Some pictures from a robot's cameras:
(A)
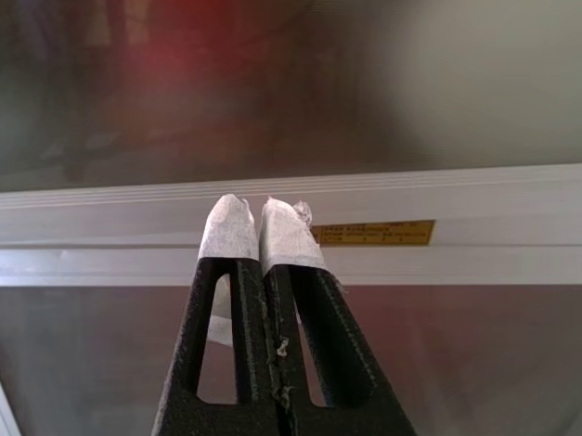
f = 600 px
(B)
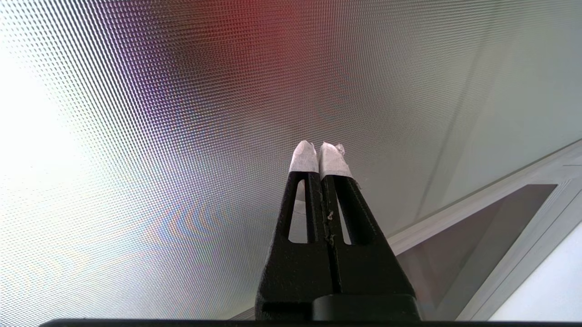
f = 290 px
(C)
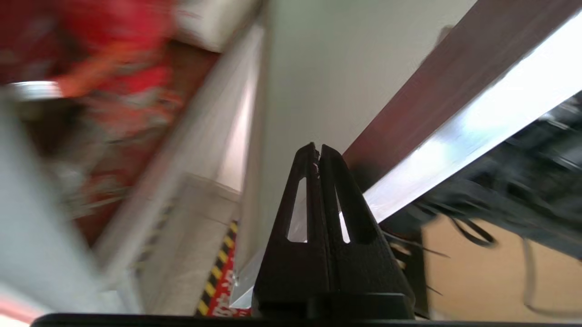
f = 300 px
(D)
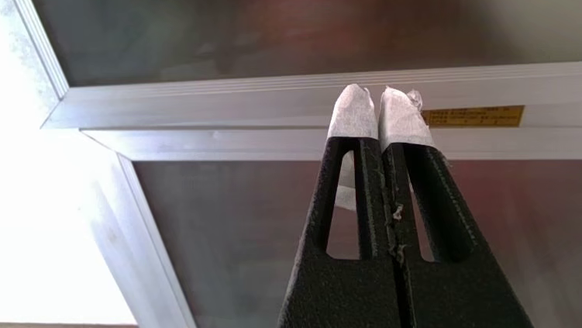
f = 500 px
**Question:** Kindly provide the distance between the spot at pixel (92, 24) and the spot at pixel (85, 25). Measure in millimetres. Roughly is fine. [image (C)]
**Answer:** 6 mm

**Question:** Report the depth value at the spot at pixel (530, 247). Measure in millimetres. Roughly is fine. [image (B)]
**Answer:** 487 mm

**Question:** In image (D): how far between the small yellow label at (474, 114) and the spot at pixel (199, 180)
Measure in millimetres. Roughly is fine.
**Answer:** 237 mm

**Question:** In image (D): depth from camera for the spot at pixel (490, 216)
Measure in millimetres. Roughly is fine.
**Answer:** 440 mm

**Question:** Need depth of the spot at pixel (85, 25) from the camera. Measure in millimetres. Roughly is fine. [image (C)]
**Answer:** 252 mm

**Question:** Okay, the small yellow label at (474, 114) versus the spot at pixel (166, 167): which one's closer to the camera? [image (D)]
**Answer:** The small yellow label at (474, 114)

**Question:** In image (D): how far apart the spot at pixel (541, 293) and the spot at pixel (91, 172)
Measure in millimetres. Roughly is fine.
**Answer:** 468 mm

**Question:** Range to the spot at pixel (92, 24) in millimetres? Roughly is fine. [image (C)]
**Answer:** 254 mm

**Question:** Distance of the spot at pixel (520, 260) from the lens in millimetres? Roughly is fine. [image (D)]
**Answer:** 483 mm

